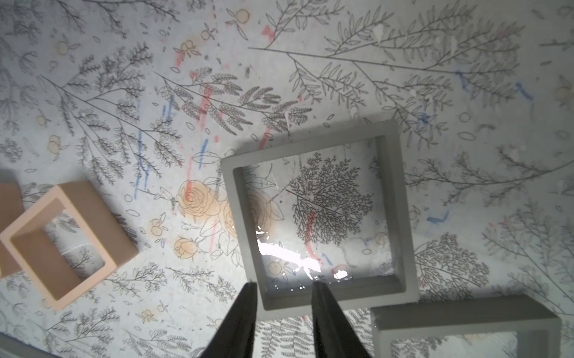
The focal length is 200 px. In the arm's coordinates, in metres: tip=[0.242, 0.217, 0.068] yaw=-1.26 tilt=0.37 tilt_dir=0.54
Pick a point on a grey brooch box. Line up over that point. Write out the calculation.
Grey brooch box: pixel (375, 291)
Going straight down, the gripper lands at: (292, 242)
Offset right in the picture ≈ 0.058 m
Offset up in the picture ≈ -0.024 m
Picture right, in the arm's axes = (cos(yaw), sin(yaw)) = (cos(-1.26), sin(-1.26)) = (0.306, -0.952)
Picture up, in the arm's axes = (-sin(yaw), cos(yaw)) = (0.952, 0.306)
Move = offset right × picture right + offset up × picture up = 0.058 × (0.306, -0.952) + (-0.024) × (0.952, 0.306) = (-0.005, -0.063) m
Target = tip + move = (0.242, 0.217) + (-0.005, -0.063) = (0.237, 0.154) m
Distance to move = √((-0.005)² + (-0.063)²) = 0.063 m
Already lined up (within 0.02 m)? 0.063 ≥ 0.02, so no
